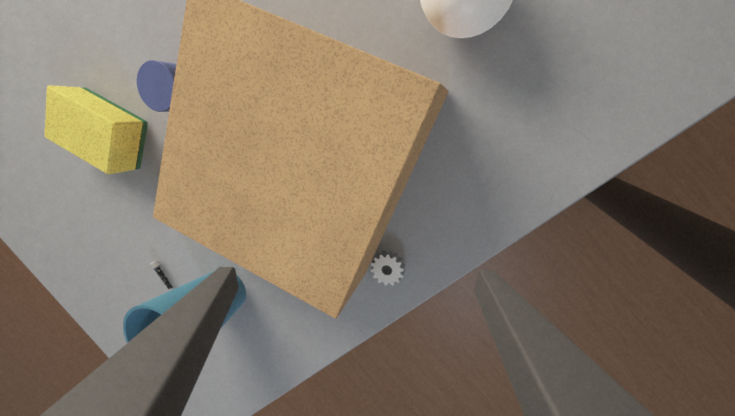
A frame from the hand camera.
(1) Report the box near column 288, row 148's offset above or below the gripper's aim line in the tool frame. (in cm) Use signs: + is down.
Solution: -1.1
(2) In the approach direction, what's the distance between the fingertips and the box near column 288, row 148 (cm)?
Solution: 13.5
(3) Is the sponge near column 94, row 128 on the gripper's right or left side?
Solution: left
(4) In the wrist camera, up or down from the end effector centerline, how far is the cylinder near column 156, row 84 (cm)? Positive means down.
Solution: -4.0
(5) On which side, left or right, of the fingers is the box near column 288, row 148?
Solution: left
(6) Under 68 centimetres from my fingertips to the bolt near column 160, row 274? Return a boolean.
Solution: True
